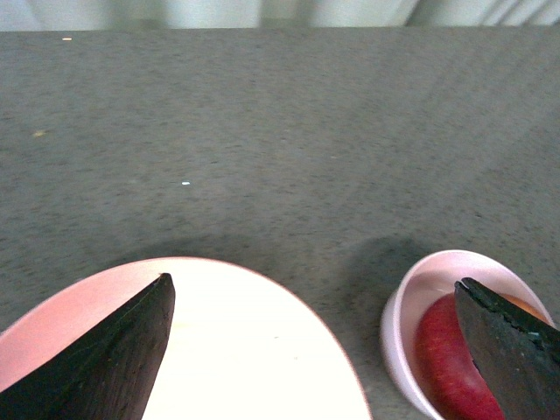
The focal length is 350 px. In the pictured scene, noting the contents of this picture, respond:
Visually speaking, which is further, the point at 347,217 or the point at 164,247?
the point at 347,217

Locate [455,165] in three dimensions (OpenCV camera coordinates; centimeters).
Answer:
(17.7, -5.0, 35.0)

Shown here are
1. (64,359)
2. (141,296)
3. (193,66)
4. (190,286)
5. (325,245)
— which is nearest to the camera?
(64,359)

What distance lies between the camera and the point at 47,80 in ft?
0.970

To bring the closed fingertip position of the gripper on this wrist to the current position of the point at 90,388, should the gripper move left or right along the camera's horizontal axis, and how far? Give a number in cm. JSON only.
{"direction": "left", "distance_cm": 4.4}

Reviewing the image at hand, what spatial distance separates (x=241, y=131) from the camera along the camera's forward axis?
0.312 metres

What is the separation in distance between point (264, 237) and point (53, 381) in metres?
0.205

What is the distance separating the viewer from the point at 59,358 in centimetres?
6.8

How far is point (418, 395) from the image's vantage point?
186 millimetres

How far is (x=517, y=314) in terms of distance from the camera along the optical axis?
0.082m

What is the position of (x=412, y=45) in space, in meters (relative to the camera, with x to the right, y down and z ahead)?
(0.169, -0.216, 0.441)

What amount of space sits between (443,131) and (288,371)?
29.5 cm

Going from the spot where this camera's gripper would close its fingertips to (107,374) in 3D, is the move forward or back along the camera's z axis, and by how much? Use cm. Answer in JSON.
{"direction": "back", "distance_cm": 3.3}

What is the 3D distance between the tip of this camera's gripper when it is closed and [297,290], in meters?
0.152

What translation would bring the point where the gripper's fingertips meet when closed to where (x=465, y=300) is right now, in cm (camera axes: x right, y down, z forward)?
(4.3, 0.2, -0.5)

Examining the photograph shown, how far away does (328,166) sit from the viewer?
0.313 metres

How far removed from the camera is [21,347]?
182 millimetres

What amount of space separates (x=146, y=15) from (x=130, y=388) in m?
0.375

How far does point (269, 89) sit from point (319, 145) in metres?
0.080

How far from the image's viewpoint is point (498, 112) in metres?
0.409

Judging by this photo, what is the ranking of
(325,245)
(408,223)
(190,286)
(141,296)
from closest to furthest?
(141,296) < (190,286) < (325,245) < (408,223)

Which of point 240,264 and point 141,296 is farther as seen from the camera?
point 240,264

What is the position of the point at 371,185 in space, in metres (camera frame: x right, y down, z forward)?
(0.082, -0.027, 0.313)

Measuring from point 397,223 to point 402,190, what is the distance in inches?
1.48

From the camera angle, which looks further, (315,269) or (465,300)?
(315,269)

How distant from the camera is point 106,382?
0.069m

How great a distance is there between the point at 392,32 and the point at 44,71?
1.292 feet
